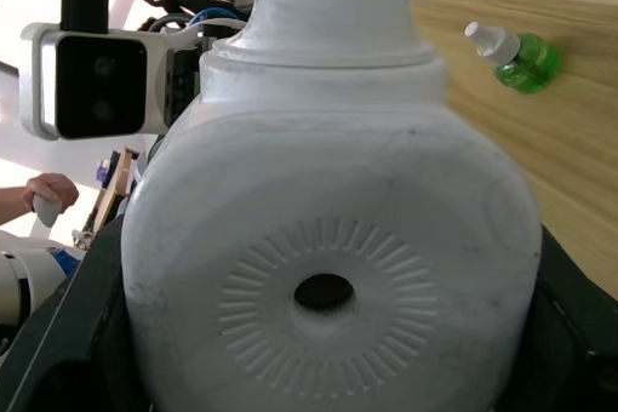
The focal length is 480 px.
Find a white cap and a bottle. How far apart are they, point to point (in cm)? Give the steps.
White cap: pixel (498, 44), depth ≈ 34.3 cm
Bottle: pixel (527, 62), depth ≈ 35.3 cm
Difference across the image ≈ 2.9 cm
Depth difference = 35.3 - 34.3 = 1.0 cm
Straight-line distance = √(difference across the image² + depth difference²) = √(2.9² + 1.0²) = 3.1 cm
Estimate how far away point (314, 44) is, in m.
0.065
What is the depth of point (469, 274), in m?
0.063
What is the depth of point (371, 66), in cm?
6.4
